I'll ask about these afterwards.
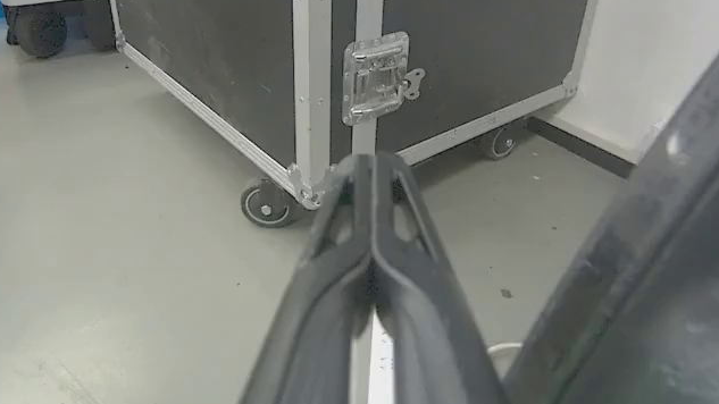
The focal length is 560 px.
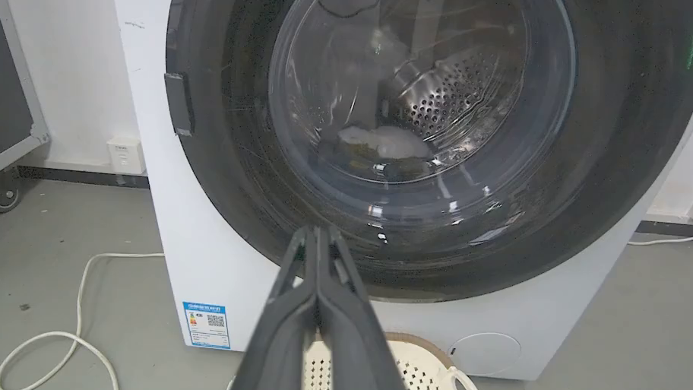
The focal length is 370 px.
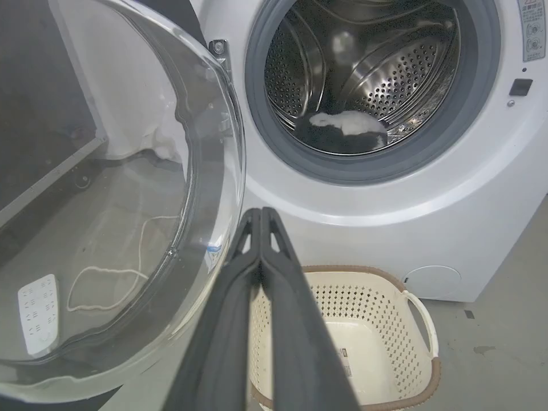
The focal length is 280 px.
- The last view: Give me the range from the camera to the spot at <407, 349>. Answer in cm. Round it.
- 49 cm
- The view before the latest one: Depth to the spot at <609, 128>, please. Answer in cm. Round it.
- 36 cm
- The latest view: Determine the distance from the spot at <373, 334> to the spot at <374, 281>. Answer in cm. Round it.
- 13 cm
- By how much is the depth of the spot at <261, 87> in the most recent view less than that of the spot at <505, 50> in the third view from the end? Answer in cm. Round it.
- 59 cm
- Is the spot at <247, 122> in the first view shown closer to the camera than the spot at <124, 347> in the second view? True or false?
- false
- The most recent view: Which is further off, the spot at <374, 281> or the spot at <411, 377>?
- the spot at <374, 281>
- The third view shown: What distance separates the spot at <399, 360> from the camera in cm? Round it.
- 51 cm
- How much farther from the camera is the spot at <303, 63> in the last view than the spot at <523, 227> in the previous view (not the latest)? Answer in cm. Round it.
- 30 cm
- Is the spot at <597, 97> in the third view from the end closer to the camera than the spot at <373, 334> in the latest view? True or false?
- false
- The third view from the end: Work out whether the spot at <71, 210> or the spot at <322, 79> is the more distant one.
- the spot at <71, 210>
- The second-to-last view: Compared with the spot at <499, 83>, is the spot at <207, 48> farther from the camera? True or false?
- false
